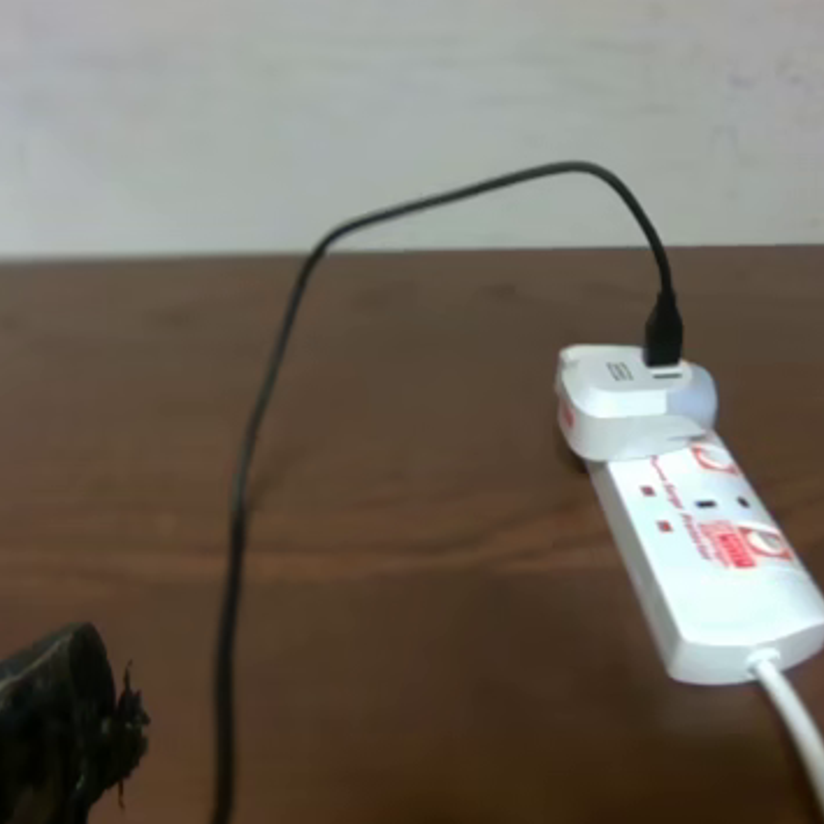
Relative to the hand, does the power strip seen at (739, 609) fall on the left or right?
right
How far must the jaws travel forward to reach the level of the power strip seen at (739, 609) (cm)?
14.7 cm
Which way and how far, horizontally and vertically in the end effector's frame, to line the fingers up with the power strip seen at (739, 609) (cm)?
right by 9.7 cm; down by 11.0 cm
